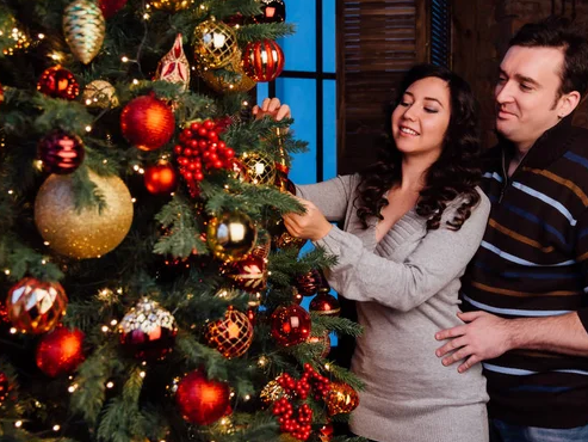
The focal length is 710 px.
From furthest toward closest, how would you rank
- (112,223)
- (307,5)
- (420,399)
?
(307,5) > (420,399) > (112,223)

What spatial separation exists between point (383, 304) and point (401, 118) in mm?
475

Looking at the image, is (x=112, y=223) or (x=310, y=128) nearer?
(x=112, y=223)

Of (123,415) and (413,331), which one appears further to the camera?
(413,331)

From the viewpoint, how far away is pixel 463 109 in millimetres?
1739

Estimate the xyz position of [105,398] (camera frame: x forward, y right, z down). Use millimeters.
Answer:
(1127, -300, 282)

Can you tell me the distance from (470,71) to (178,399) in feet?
8.47

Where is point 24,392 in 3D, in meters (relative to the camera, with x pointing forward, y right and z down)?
(1.10, -0.42, 0.26)

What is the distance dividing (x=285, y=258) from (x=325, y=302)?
247mm

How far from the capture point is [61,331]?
39.9 inches

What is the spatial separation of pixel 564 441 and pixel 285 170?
35.3 inches

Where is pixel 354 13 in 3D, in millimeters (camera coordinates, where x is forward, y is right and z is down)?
(2800, 242, -822)

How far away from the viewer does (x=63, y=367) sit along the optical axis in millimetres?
1007

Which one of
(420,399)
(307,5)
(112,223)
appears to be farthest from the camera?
(307,5)

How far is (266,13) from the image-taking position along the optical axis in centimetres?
150

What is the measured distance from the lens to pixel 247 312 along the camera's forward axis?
1.23 m

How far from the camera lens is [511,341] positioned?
5.32ft

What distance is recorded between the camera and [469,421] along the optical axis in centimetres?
158

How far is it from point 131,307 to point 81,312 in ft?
0.26

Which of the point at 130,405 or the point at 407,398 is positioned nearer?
the point at 130,405

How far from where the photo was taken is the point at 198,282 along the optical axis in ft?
3.76

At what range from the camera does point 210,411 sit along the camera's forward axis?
3.45 ft

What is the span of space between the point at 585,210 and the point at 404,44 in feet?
4.62
